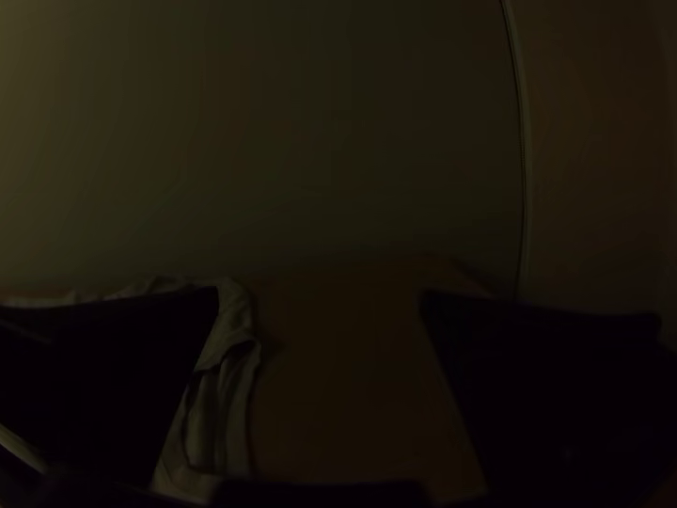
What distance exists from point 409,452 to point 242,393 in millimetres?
156

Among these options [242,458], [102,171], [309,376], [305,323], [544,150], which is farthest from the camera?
[544,150]

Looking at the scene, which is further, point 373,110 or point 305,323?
point 373,110

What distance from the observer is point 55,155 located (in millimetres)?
458

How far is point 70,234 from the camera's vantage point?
1.675ft

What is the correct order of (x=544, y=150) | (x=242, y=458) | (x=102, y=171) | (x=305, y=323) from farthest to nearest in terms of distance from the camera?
(x=544, y=150) > (x=102, y=171) > (x=305, y=323) > (x=242, y=458)

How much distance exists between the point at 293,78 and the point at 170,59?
0.240 m

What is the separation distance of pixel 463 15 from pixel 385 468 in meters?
0.763

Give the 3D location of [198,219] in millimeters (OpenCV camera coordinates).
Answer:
(-255, -59, 551)

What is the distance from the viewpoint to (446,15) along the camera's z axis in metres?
0.508

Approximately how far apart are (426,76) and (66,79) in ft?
2.469

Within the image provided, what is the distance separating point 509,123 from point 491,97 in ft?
0.240

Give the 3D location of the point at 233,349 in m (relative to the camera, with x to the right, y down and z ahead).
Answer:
(-0.113, 0.108, 0.334)

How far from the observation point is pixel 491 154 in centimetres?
61.1

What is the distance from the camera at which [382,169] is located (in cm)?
58.1

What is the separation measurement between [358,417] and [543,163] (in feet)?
2.203

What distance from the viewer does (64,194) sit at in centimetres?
48.5

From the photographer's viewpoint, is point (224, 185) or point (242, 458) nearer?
point (242, 458)

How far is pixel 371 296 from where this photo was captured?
44.2 centimetres

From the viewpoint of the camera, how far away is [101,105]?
452 mm

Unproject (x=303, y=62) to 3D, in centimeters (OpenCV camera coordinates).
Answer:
(-6.0, -33.8, 49.9)

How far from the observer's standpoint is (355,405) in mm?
253

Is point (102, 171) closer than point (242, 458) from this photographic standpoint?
No
